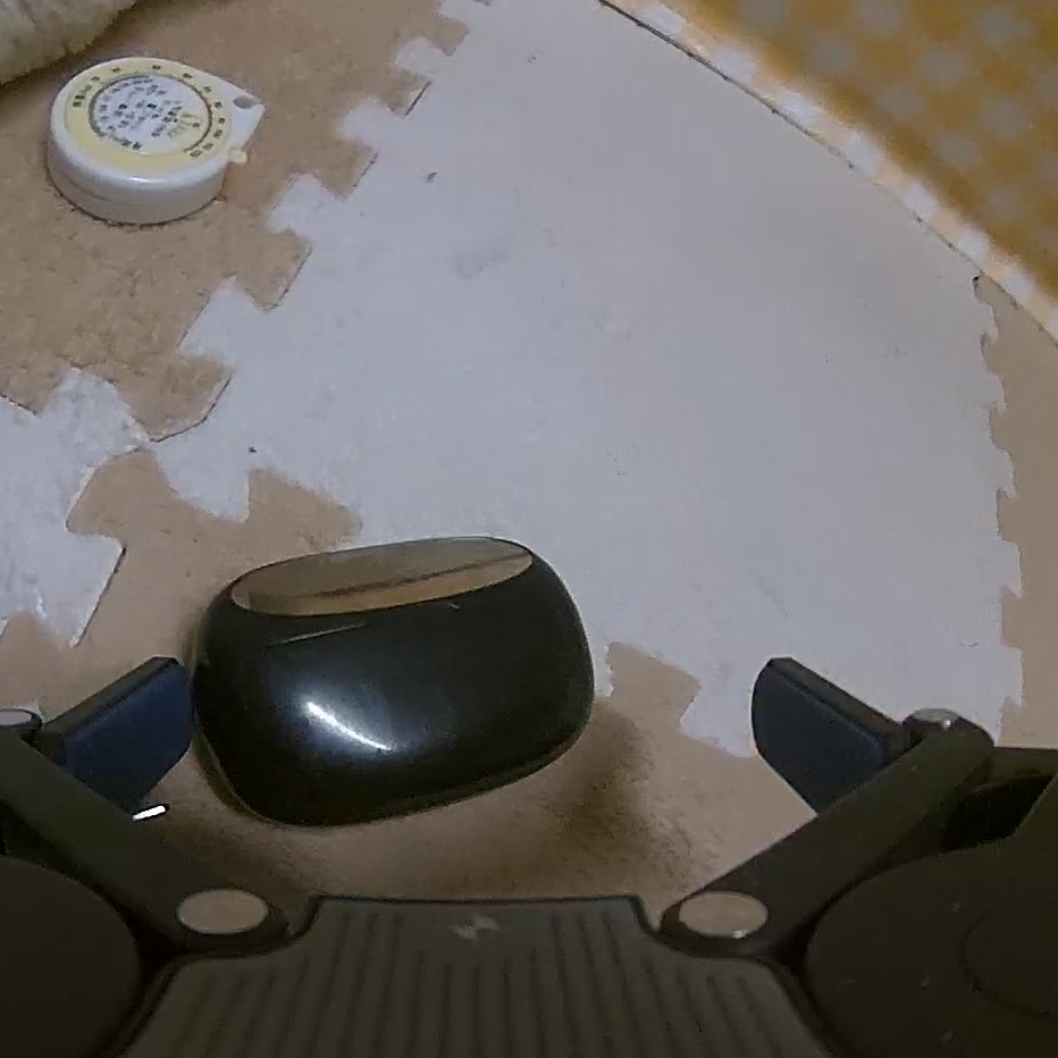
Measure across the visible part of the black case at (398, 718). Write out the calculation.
True size ≈ 5.2 cm
Endpoints: (367, 546), (416, 813)
Apparent size = √((416 - 367)² + (813 - 546)²) = 271 px
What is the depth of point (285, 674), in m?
0.139
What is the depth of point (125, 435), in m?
0.175
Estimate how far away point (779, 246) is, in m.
0.306
